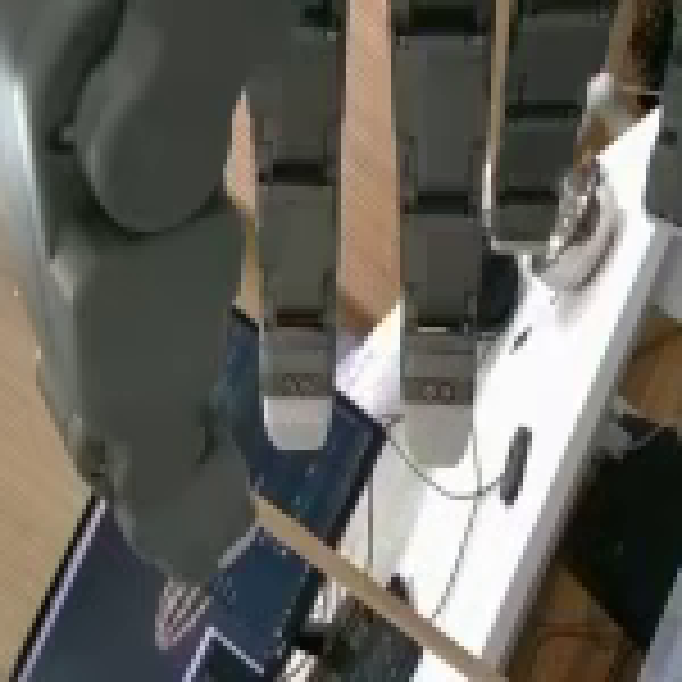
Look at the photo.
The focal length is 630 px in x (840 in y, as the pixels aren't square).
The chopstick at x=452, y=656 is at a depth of 16 cm.
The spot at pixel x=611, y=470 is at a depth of 93 cm.
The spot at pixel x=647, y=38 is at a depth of 273 cm.
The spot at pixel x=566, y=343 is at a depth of 64 cm.
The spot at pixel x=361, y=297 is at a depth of 246 cm.
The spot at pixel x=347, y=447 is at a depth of 87 cm.
